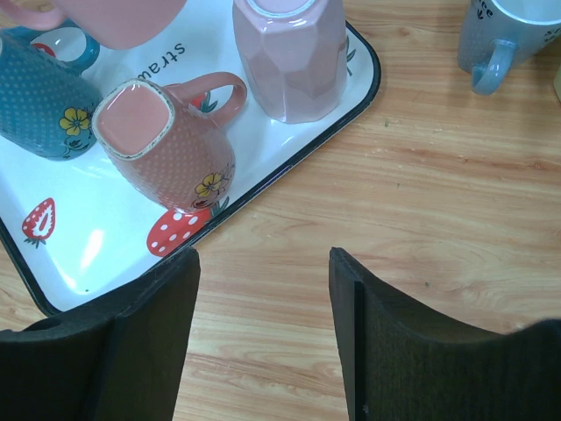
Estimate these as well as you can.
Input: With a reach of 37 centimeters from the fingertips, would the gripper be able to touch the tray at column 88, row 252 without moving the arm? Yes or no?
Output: yes
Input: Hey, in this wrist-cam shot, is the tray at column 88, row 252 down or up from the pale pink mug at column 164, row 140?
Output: down
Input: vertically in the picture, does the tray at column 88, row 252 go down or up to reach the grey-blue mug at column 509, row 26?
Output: up
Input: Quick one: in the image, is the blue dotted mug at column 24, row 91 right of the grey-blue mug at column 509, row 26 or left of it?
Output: left
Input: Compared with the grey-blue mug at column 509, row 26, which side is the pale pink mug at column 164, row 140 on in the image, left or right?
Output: left
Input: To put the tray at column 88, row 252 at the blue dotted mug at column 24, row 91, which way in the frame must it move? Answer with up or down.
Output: up
